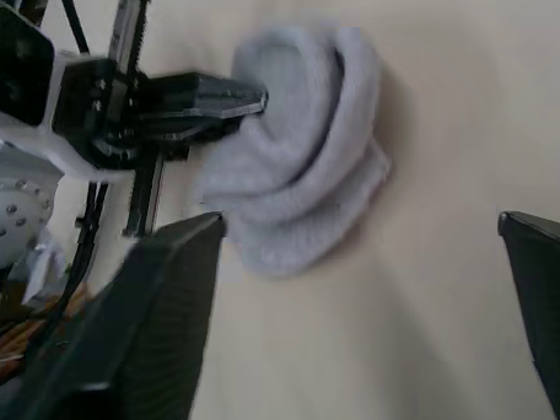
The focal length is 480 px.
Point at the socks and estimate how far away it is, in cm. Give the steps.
Position in the image: (305, 147)
Edge pixels: (265, 273), (337, 29)
Size in pixels = √((337 − 265)² + (273 − 29)²) = 254 px
True size ≈ 9.6 cm
Distance from the camera = focal length × true size / size in pixels = 480 × 9.6 / 254 = 18.1 cm
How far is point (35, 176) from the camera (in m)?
0.30
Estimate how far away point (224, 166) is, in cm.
20.6
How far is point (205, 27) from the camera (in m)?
0.30
